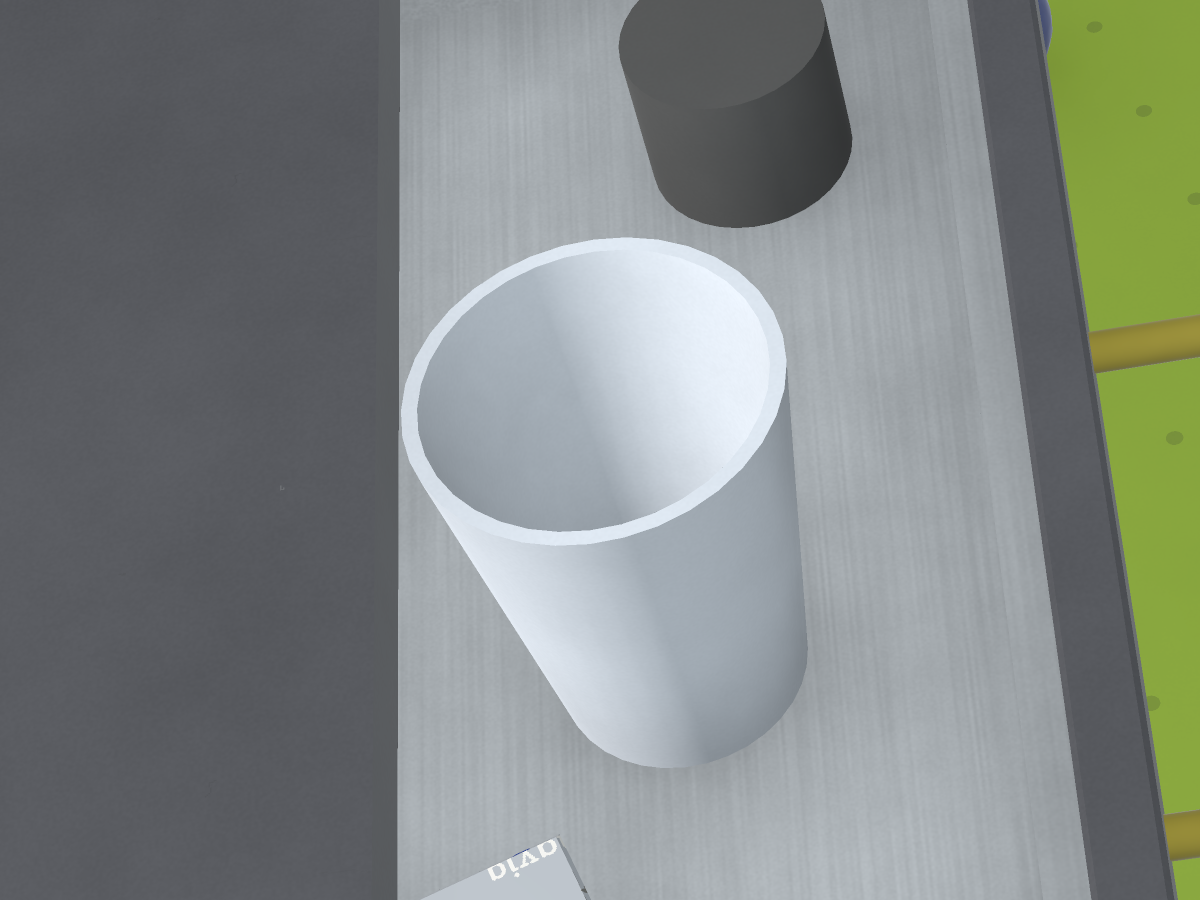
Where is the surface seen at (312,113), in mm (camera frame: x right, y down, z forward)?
(-51, -60, 646)

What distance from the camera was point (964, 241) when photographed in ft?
2.12

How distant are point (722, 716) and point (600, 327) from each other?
0.254 ft

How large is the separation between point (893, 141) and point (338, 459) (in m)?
0.23

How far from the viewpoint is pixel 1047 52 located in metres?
0.99

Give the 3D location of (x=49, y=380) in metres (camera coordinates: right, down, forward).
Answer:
(-0.094, -0.012, 0.619)

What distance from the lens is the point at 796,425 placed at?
748mm

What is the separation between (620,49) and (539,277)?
0.376ft

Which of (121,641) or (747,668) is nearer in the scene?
(121,641)

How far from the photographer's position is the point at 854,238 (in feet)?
2.55

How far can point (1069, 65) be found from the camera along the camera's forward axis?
1.00 metres

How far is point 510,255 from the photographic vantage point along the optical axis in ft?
2.61

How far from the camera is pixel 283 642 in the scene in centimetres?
57.3

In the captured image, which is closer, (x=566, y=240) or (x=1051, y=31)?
(x=566, y=240)

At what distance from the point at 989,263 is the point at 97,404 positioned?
15.9cm

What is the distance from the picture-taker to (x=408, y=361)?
78.1 centimetres

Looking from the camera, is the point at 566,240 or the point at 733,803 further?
the point at 566,240
